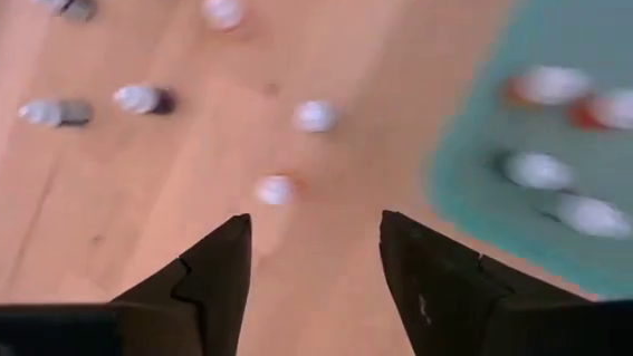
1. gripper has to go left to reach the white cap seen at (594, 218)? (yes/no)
No
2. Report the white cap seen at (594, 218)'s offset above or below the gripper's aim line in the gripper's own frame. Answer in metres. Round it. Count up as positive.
-0.03
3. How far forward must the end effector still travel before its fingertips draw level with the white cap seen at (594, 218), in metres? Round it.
0.06
